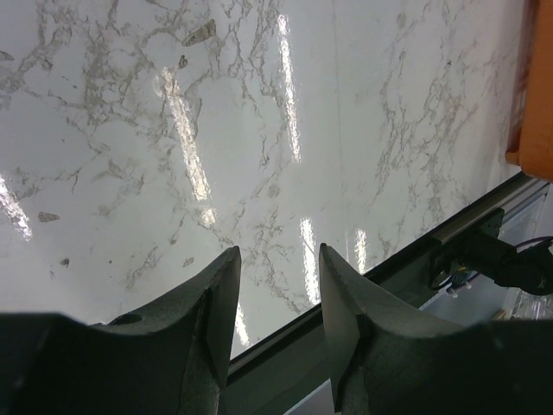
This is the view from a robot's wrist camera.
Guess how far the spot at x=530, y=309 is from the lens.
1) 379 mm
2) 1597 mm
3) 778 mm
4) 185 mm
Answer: 3
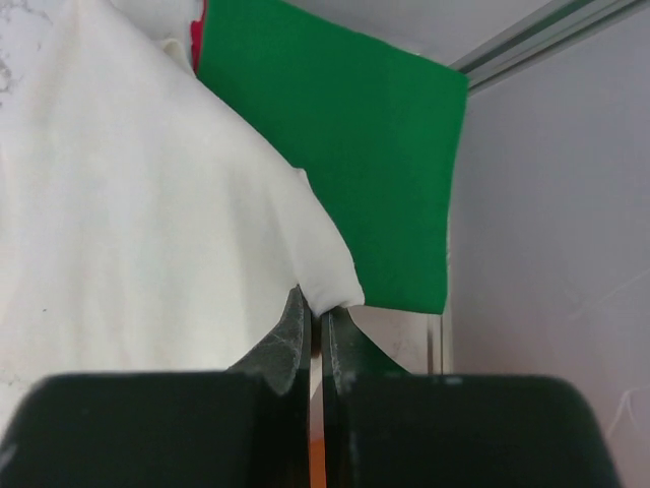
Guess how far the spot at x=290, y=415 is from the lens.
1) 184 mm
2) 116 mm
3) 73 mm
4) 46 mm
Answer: 4
